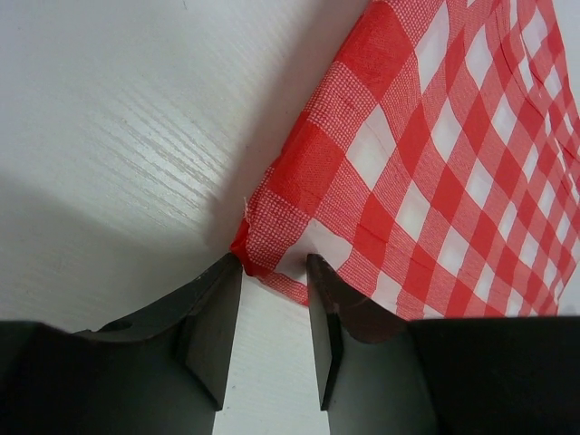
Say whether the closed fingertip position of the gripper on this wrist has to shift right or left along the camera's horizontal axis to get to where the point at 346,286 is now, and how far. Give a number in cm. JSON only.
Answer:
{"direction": "right", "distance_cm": 2.2}

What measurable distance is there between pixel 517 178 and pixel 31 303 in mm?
322

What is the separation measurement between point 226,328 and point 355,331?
6.3 centimetres

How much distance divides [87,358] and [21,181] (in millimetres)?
83

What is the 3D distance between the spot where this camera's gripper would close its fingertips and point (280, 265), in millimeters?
5

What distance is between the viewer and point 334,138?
15.4 cm

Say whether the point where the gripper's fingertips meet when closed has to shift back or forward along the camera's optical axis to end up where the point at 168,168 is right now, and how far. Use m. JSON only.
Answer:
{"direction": "back", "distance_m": 0.025}

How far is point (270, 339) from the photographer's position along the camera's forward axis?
166mm

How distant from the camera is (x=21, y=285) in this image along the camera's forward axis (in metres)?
0.10

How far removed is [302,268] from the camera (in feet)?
0.53

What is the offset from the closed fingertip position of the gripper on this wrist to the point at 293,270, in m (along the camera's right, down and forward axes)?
(0.006, 0.005, 0.009)

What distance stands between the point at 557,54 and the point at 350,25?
0.25m

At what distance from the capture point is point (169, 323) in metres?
0.08

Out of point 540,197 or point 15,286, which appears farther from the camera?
point 540,197

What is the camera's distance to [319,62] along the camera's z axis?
6.11 inches

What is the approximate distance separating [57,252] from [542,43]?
0.35 metres

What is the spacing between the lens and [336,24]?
15.8cm

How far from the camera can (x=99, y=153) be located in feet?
0.36

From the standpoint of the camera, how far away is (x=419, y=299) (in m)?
0.22

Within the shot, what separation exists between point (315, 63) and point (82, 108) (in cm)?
9.5

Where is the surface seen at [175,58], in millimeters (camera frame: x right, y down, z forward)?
(-40, -56, 120)

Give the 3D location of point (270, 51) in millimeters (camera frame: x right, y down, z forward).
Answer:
(-9, -68, 140)

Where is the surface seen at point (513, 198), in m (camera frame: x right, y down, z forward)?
(0.180, -0.020, 0.286)

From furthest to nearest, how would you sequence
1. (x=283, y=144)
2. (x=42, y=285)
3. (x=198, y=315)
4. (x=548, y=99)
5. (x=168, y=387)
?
(x=548, y=99) > (x=283, y=144) > (x=42, y=285) > (x=198, y=315) > (x=168, y=387)

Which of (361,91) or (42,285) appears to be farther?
(361,91)

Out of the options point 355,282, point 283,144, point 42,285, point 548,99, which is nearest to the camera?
point 42,285
